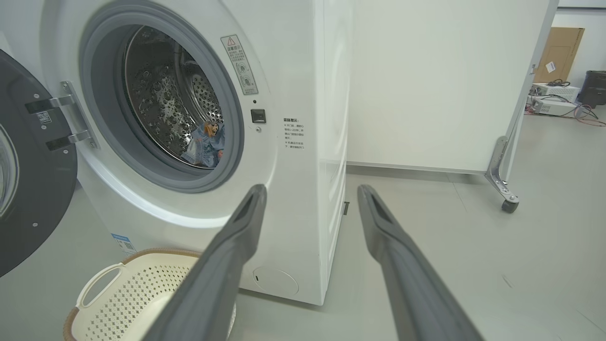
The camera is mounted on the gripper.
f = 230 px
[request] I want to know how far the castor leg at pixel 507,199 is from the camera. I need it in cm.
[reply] Approximately 80.1 cm
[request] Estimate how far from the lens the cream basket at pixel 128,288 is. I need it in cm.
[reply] Approximately 52.1 cm
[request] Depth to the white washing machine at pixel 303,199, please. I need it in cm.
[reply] Approximately 38.1 cm
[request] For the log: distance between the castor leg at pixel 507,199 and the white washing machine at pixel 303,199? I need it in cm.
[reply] Approximately 84.5 cm
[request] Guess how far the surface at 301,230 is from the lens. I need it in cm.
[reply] Approximately 42.2 cm
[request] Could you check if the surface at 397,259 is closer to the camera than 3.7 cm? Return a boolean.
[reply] False
